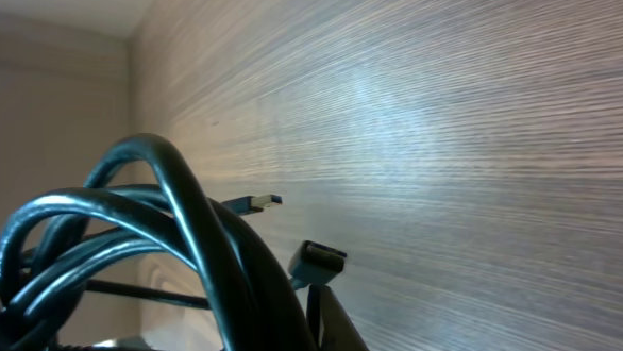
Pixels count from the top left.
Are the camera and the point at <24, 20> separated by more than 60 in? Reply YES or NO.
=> NO
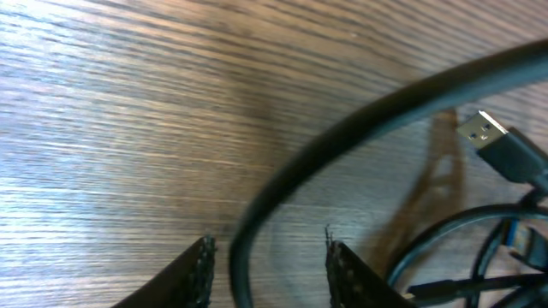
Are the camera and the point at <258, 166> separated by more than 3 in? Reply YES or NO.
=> YES
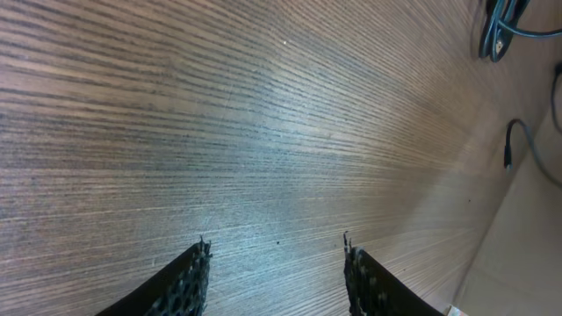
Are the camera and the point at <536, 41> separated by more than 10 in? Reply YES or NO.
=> YES
